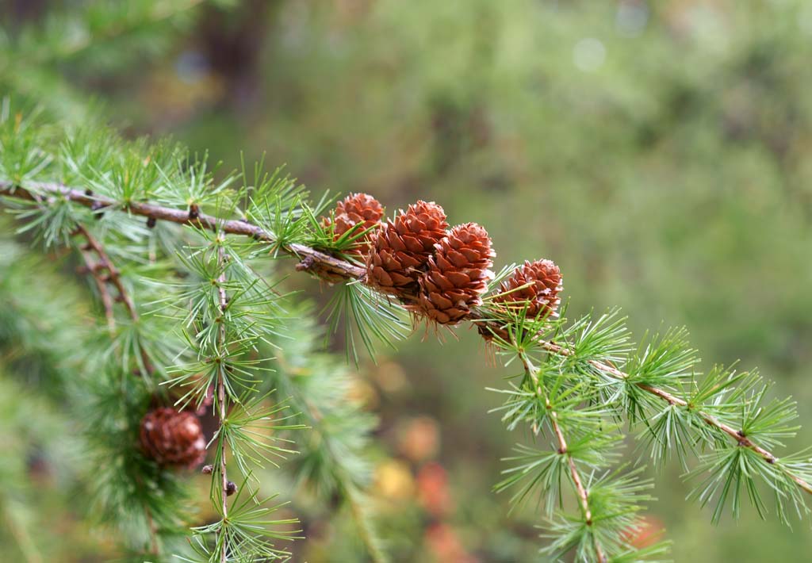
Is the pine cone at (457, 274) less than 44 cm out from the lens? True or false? true
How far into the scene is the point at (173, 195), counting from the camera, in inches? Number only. 12.3
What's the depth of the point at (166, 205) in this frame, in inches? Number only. 12.5
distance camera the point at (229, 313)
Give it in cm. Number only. 27.9
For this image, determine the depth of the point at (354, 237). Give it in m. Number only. 0.289
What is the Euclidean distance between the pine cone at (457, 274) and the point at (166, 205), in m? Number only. 0.112
